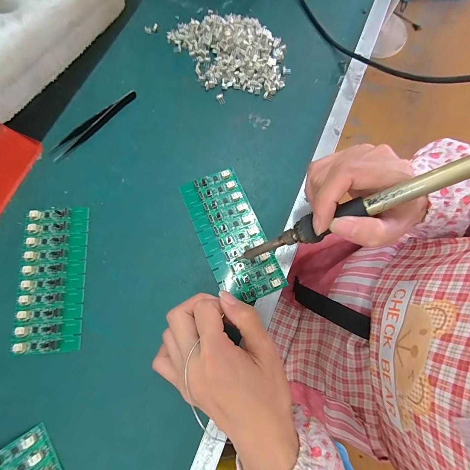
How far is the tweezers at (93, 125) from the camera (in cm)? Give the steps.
Opposite edges: (54, 154), (136, 92)
Real span parallel to the image plane: about 11.4 cm
Span in pixels = sqrt((136 - 54)^2 + (154 - 92)^2) = 103 px
Focal length: about 260 px
Distance = focal length * real span / span in pixels = 260 * 11.4 / 103 = 28.8 cm
